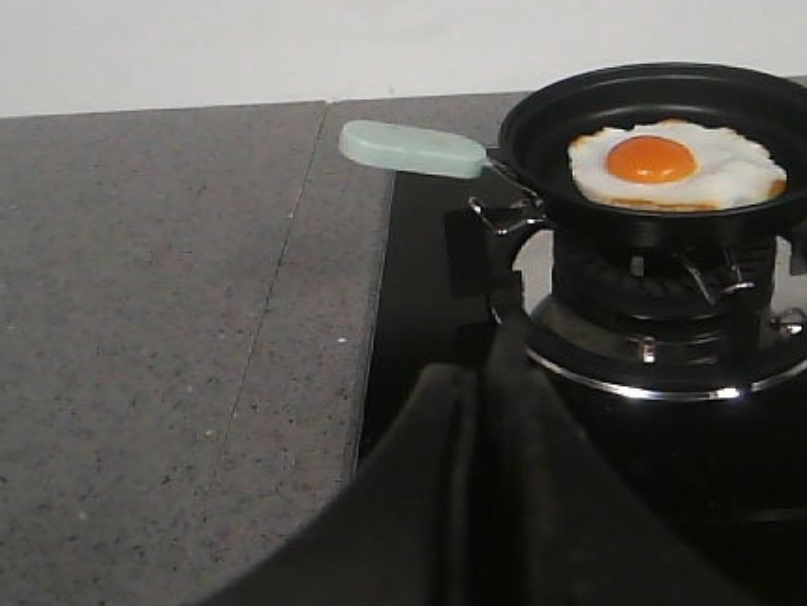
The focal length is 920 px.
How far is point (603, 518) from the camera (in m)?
0.080
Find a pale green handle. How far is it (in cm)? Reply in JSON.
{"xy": [376, 143], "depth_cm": 38.3}
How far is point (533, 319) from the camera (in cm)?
44.6
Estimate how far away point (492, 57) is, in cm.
69.9
